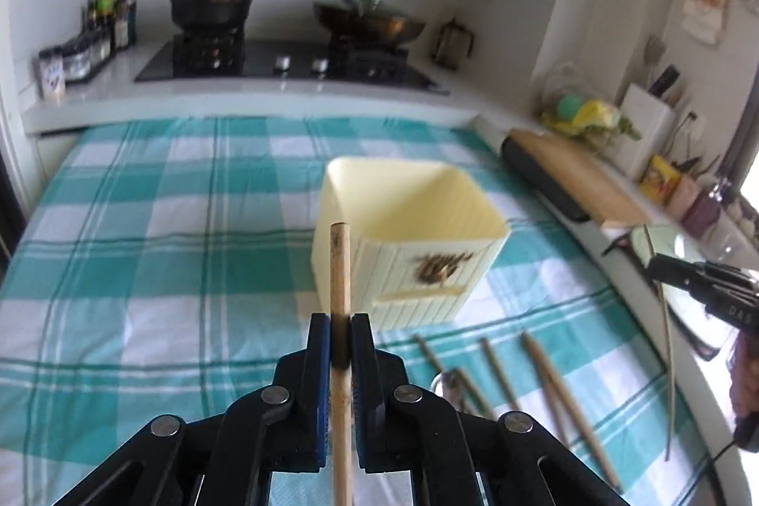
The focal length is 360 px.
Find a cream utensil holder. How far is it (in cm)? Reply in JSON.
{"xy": [411, 251], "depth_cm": 27.5}
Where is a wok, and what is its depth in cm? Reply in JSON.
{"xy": [369, 19], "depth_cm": 73.6}
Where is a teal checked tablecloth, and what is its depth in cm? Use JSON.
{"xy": [137, 289], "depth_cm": 33.3}
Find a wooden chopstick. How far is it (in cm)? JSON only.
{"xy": [341, 273], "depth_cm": 13.7}
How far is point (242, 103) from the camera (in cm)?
63.6
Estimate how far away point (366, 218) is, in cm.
38.7
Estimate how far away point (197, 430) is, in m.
0.069
